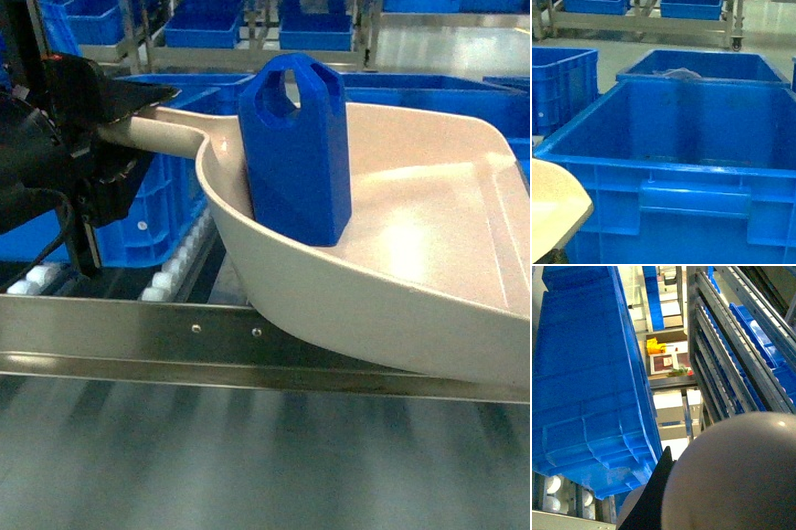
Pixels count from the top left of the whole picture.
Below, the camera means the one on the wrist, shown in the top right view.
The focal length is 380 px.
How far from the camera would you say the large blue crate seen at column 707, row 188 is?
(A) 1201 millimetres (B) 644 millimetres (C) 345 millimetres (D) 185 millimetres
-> (C) 345 millimetres
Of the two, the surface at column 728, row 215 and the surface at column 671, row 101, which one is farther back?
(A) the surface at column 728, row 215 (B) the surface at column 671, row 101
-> (B) the surface at column 671, row 101
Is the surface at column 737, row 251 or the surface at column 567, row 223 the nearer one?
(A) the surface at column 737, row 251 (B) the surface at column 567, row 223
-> (B) the surface at column 567, row 223
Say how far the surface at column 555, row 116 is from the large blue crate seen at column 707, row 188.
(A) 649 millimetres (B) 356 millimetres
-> (A) 649 millimetres
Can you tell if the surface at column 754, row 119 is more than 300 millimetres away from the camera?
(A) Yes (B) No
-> (A) Yes
